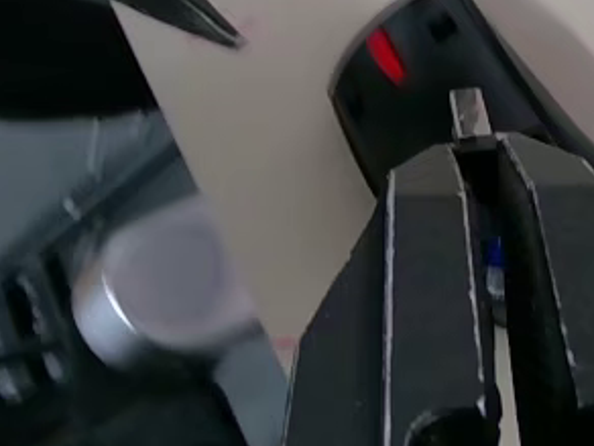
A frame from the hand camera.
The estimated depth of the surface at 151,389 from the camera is 46.4 centimetres.
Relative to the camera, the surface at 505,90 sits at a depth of 20.6 centimetres.
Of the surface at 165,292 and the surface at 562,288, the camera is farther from the surface at 165,292.
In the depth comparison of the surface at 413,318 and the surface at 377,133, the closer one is the surface at 413,318.
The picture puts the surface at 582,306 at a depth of 6.3 centimetres.
